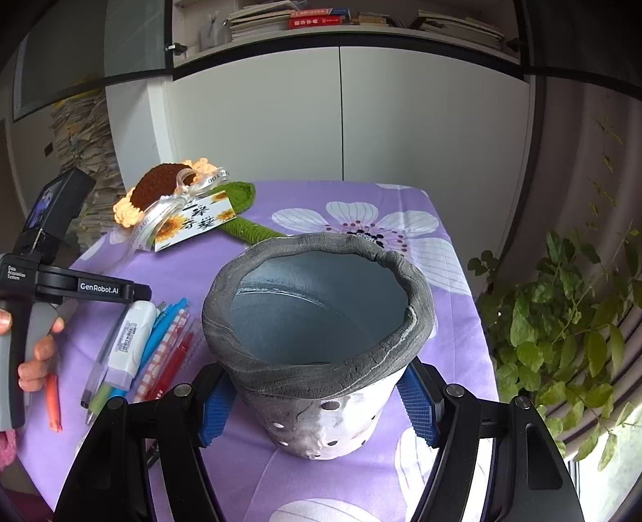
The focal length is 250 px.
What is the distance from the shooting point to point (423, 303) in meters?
0.071

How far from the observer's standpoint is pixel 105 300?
13.9cm

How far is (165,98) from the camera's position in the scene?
55.1 cm

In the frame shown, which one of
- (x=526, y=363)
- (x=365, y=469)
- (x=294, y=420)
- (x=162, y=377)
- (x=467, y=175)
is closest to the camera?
(x=294, y=420)

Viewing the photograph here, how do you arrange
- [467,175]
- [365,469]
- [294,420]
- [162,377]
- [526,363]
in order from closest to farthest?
[294,420], [365,469], [162,377], [526,363], [467,175]

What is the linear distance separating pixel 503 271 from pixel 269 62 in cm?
97.4

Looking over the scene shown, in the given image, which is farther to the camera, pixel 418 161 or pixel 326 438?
pixel 418 161

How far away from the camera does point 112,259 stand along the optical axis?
288 mm

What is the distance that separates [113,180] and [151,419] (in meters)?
1.174

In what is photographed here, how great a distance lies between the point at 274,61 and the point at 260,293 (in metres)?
0.654

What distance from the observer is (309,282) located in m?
0.108

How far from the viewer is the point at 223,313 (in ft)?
0.234

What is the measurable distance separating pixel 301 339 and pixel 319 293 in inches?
1.03

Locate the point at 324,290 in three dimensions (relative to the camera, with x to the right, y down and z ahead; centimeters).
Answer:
(0.1, 1.3, 10.9)

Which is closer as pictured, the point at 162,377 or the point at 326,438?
the point at 326,438

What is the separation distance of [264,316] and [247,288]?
1.8 cm

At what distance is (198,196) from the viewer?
340 mm

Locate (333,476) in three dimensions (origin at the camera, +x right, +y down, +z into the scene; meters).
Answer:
(0.007, 0.114, 0.098)

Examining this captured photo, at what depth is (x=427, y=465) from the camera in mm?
97

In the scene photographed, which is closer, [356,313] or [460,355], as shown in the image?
[356,313]

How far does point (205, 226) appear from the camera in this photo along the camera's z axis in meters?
0.280

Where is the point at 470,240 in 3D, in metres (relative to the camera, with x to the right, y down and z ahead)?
(0.468, -0.069, 0.692)

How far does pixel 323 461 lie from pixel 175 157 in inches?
34.09
